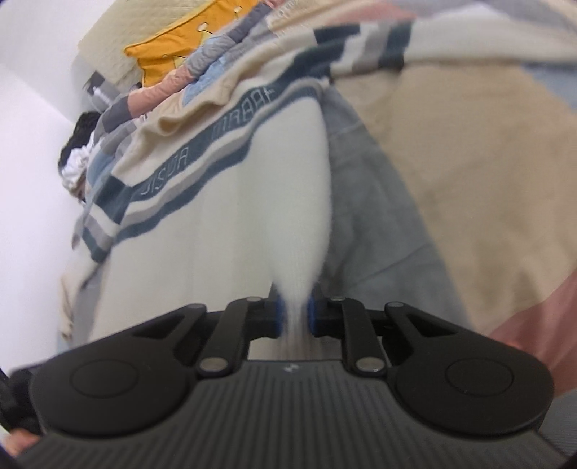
Prompt: Of the pillow at x=173, y=43 and the surface at x=187, y=337, which is a longer way from the camera?
Response: the pillow at x=173, y=43

Prompt: Determine whether the surface at x=512, y=307 or the surface at x=98, y=112 is closer to the camera.
Response: the surface at x=512, y=307

Prompt: Report the depth value at the surface at x=153, y=132.
Response: 50.6 cm

Prompt: From the camera's point of view, is the surface at x=329, y=94 or the surface at x=264, y=96 farther away?
Response: the surface at x=264, y=96

Prompt: I'd like to know the distance between the pillow at x=173, y=43 and the surface at x=210, y=168.
Response: 86.8 cm

Prompt: Say whether the surface at x=210, y=168 is located less than 70 cm from the camera that shot this.
Response: yes

Prompt: Checking: how far is the surface at x=187, y=337 from the surface at x=329, y=94?
Response: 34.2 cm

